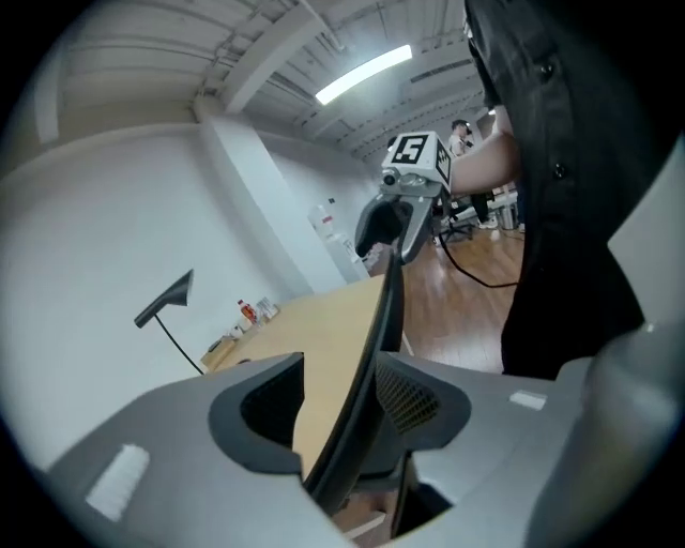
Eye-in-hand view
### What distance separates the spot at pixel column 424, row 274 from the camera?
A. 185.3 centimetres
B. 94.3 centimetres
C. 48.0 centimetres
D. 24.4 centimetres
A.

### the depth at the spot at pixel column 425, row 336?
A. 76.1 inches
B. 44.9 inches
B.

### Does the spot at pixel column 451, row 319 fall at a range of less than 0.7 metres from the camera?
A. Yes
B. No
B.

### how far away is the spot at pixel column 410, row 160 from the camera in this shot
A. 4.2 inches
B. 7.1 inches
B.

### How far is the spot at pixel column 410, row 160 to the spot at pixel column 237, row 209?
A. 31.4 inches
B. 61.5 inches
B.

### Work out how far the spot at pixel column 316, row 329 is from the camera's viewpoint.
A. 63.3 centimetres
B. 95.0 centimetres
A.

